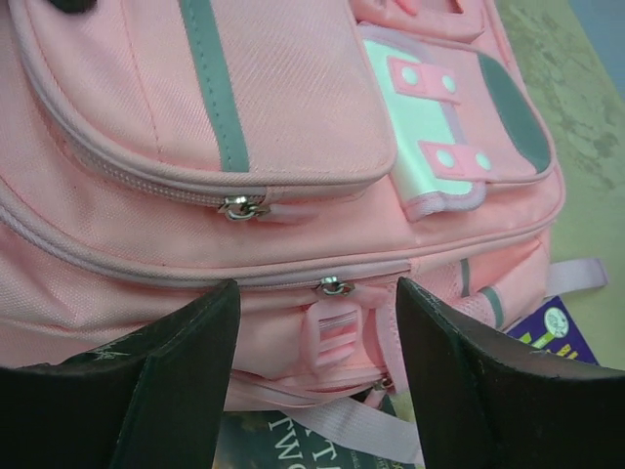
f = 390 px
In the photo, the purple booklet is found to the right of the gripper.
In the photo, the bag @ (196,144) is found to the left of the gripper.
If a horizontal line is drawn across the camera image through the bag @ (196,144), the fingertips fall below it.
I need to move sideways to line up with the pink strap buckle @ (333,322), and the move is 0.8 cm to the right.
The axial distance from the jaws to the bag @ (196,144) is 2.1 cm.
